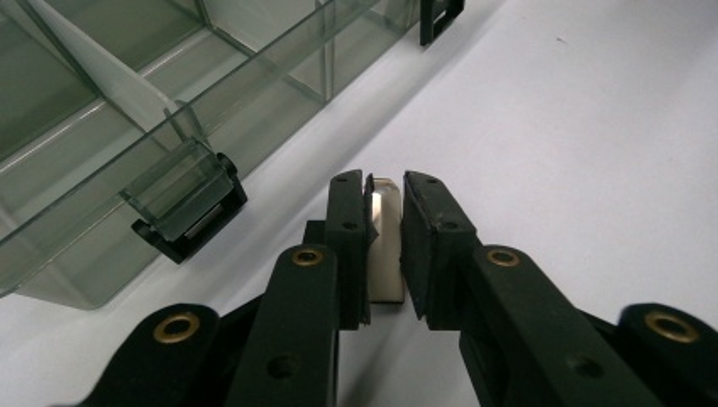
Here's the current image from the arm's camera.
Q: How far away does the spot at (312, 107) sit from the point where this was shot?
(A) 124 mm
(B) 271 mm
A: (A)
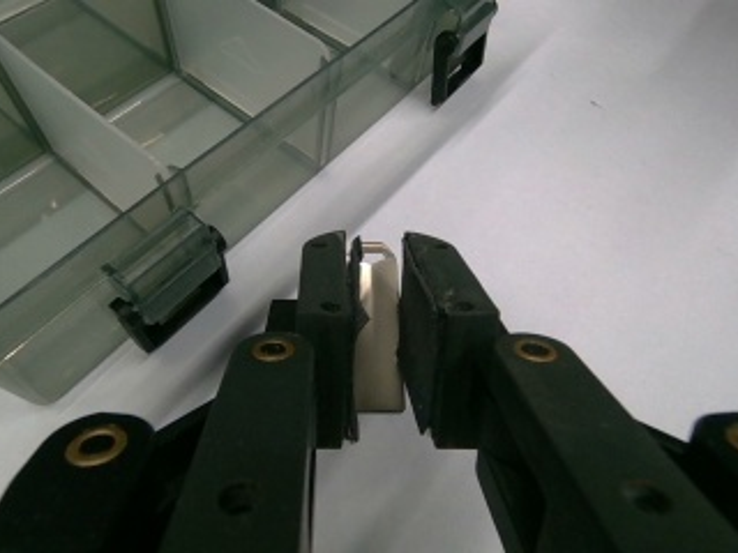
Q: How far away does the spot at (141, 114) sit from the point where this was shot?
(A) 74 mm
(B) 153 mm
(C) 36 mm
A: (B)
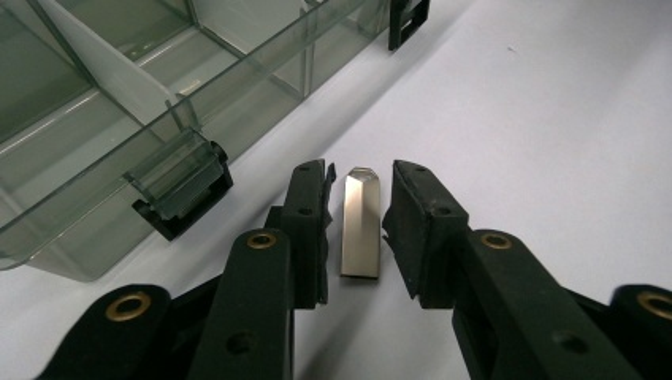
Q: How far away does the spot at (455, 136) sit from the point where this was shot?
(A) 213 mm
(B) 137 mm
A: (B)
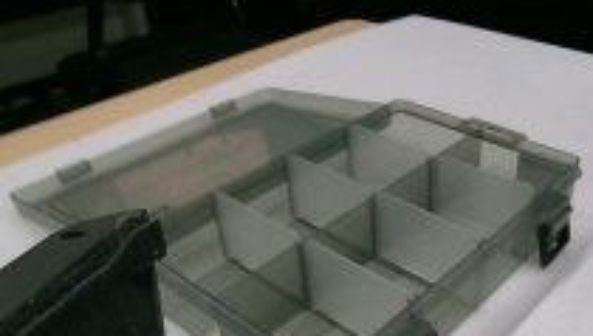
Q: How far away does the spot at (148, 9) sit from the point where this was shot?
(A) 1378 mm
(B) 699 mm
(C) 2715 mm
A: (A)
